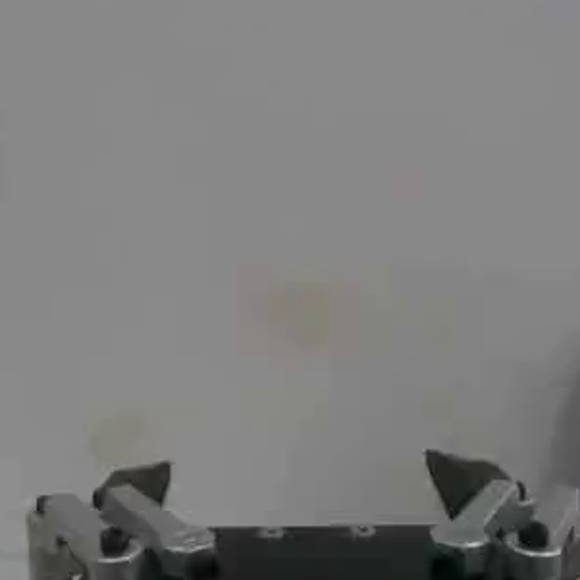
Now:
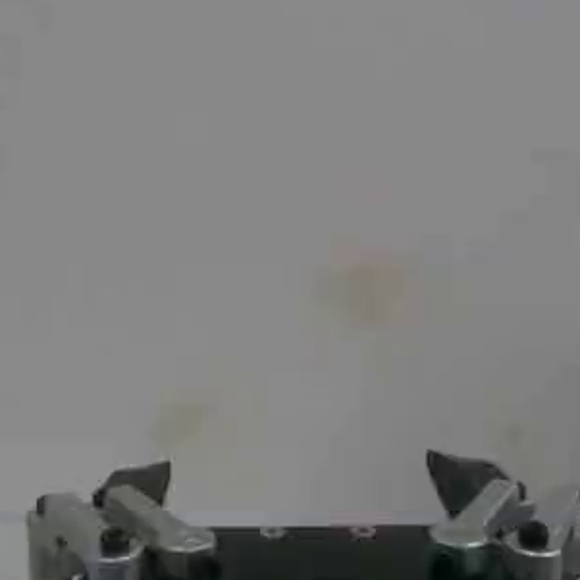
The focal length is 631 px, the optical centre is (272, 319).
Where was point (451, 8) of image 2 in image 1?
[389, 35]
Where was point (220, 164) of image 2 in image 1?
[158, 183]
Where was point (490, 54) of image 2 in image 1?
[427, 80]
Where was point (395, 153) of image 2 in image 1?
[333, 174]
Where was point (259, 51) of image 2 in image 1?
[198, 72]
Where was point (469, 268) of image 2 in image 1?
[406, 289]
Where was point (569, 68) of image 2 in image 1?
[503, 95]
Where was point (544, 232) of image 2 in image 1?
[479, 254]
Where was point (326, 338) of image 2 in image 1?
[263, 357]
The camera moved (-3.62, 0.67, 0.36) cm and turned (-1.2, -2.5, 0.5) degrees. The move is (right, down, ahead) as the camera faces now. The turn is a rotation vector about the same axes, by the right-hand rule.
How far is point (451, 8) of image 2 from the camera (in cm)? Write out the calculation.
Match in image 1: (389, 35)
Lens distortion: small
With the camera's turn undone = (389, 35) rotated by (1.2, 2.5, -0.5) degrees = (416, 15)
Disparity in x = 416 - 451 = -35 px
Pixels from centre = 416 - 272 = 144 px
Depth = (focal length * move right - pixels from centre * move ahead) / disparity = (631 * (-3.62) - 144 * 0.36) / (-35) = (-2284.22 - 51.84) / (-35) = -2336.06 / (-35) = 66.7 cm
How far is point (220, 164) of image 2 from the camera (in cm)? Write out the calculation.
Match in image 1: (158, 183)
Lens distortion: small
With the camera's turn undone = (158, 183) rotated by (1.2, 2.5, -0.5) degrees = (185, 171)
Disparity in x = 185 - 220 = -35 px
Pixels from centre = 185 - 272 = -87 px
Depth = (focal length * move right - pixels from centre * move ahead) / disparity = (631 * (-3.62) - (-87) * 0.36) / (-35) = (-2284.22 - (-31.32)) / (-35) = -2252.9 / (-35) = 64.4 cm
